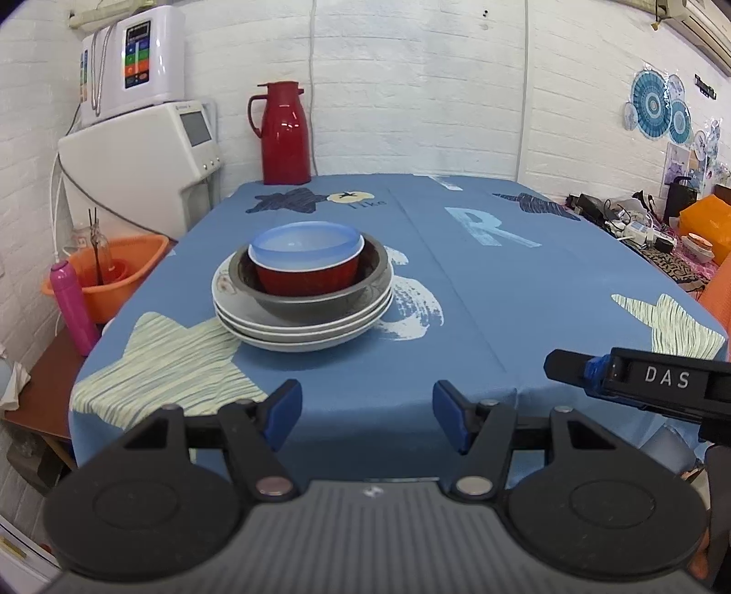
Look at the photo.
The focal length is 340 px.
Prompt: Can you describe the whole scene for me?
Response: A long table with a blue cloth stands in a room with white painted brick walls. Plates and bowls are stacked on it, with a red jug towards the back and assorted clutter along the right side. Black gripper parts show at the bottom of the view.

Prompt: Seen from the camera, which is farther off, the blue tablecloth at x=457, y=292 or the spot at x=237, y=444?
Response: the blue tablecloth at x=457, y=292

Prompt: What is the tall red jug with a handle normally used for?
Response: It is normally used for holding and pouring drinks.

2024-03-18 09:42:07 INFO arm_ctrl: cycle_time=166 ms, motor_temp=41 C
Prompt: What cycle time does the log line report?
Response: The log line reports a cycle time of 166 ms.

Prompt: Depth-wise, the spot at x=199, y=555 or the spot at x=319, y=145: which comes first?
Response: the spot at x=199, y=555

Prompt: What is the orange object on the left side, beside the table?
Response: A plastic basin

